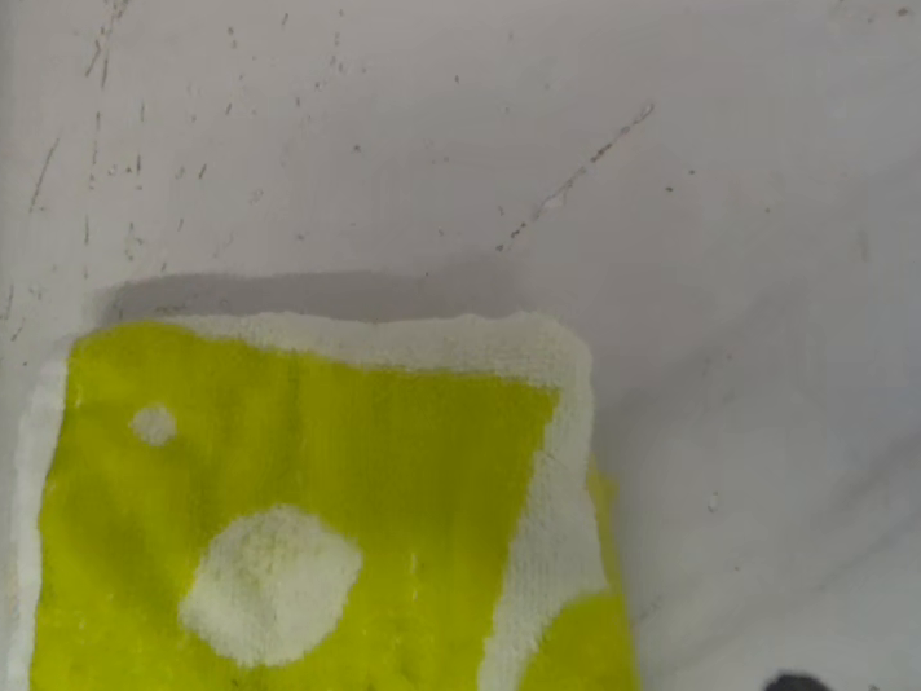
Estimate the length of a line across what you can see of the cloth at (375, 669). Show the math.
Actual span ≈ 13.3 cm
Opposite edges: (11, 672), (634, 668)
Span in the image = sqrt((634 - 11)^2 + (672 - 668)^2) = 623 px
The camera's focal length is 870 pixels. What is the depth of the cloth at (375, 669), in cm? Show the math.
Depth = focal length * actual span / span in the image = 870 * 13.3 / 623 = 18.6 cm
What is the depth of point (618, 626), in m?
0.180
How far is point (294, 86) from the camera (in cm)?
23.7
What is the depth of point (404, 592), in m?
0.184
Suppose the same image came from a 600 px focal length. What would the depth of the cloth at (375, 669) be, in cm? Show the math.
Depth = focal length * actual span / span in the image = 600 * 13.3 / 623 = 12.8 cm
